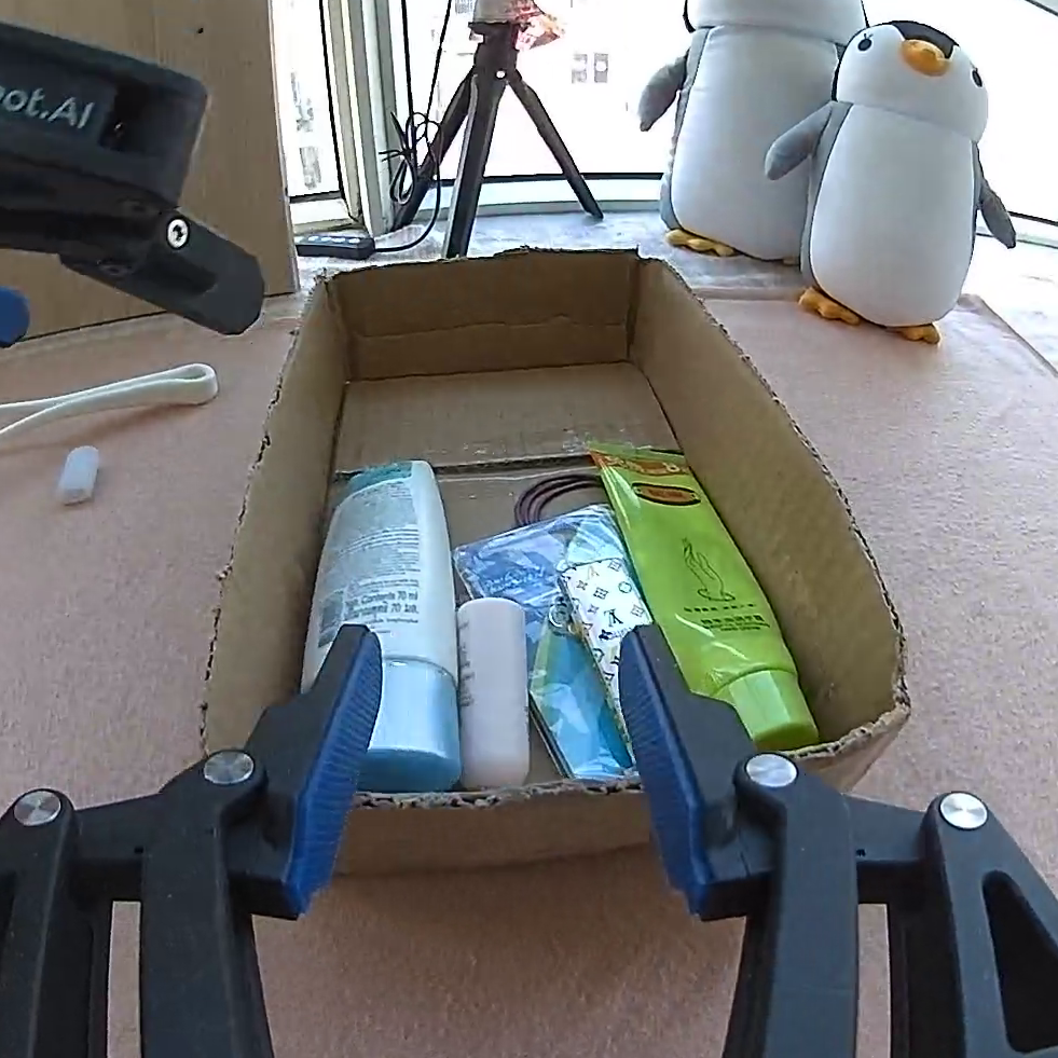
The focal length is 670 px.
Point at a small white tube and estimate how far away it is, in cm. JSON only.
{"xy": [492, 688], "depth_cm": 17.2}
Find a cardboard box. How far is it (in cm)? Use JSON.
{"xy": [270, 520], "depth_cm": 20.0}
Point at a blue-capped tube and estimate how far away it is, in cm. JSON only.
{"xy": [386, 575], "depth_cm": 19.7}
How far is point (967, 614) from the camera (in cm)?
21.4
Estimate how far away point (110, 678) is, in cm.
20.8
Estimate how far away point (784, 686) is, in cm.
16.0
